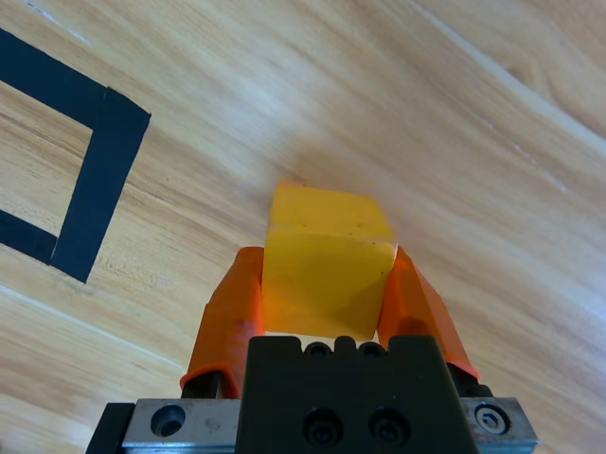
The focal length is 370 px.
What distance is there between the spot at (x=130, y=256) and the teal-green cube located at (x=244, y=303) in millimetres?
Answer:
I can't tell, because I don't see any teal-green cube.
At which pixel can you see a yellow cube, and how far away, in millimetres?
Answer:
(x=324, y=272), 124 mm
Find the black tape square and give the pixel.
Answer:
(x=84, y=172)
